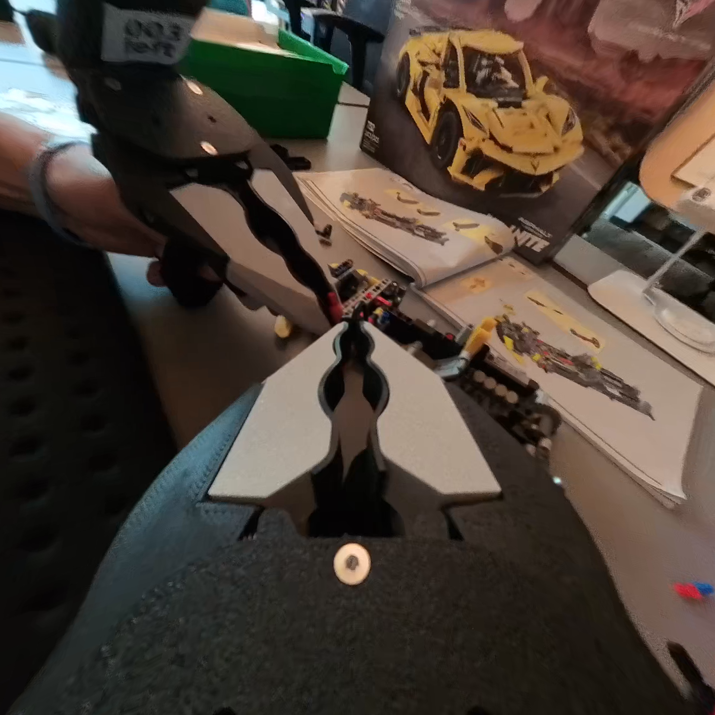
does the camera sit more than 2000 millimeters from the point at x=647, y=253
yes
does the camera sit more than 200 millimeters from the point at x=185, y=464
no
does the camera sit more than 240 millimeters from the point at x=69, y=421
no
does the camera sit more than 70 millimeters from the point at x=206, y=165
yes
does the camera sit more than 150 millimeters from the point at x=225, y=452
no
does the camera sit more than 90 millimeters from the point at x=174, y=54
yes
